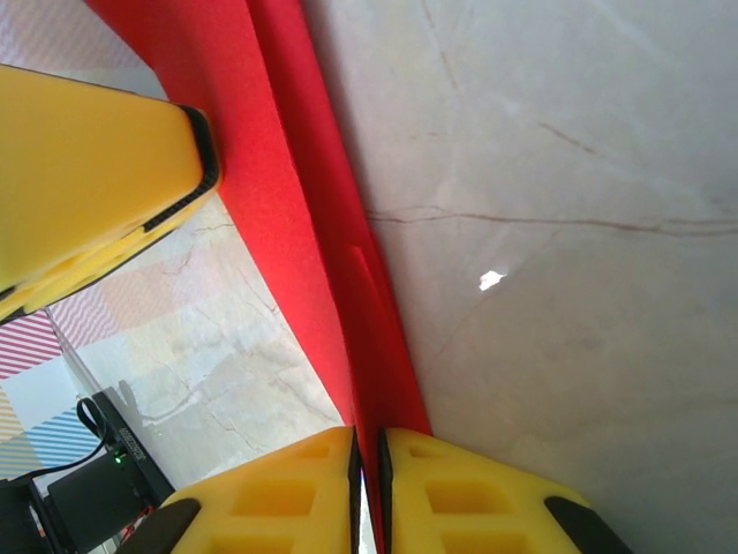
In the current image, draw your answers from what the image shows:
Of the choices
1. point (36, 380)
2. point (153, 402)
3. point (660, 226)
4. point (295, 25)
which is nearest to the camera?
point (660, 226)

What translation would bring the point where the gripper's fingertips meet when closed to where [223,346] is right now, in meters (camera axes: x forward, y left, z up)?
(0.055, 0.047, 0.013)

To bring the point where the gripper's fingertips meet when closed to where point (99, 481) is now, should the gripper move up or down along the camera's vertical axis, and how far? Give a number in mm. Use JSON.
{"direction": "down", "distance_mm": 126}

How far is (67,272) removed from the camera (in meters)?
0.09

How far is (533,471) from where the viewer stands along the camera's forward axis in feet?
0.23

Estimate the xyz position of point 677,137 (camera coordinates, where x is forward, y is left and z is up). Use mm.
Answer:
(41, -29, 13)

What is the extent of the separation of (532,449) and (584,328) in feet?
0.08

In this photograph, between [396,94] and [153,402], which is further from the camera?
[153,402]

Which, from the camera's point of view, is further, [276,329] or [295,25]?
[276,329]

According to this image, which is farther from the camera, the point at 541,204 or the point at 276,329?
the point at 276,329

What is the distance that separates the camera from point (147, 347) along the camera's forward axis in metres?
0.23

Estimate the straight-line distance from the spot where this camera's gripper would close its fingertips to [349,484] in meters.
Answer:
0.03

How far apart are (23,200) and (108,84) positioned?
9.1cm

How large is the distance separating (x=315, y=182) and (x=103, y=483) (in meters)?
0.39

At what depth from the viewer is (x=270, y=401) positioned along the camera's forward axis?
0.14 m

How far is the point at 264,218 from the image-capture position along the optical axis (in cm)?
9.2

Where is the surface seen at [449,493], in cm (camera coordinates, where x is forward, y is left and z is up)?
(6.9, -1.3, -3.3)

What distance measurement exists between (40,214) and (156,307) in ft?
0.43

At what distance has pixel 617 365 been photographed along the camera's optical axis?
53 mm

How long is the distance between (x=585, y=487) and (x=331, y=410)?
0.06 m

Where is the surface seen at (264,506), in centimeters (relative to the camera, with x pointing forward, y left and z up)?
(7.0, 1.5, -3.5)

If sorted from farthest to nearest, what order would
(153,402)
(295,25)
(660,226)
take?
1. (153,402)
2. (295,25)
3. (660,226)

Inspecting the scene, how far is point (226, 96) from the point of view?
8.4 centimetres

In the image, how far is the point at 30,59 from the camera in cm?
19.6

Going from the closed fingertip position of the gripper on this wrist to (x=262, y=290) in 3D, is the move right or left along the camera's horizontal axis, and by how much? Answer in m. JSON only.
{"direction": "left", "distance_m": 0.027}

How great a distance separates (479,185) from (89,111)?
6.1cm

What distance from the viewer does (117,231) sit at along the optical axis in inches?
3.05
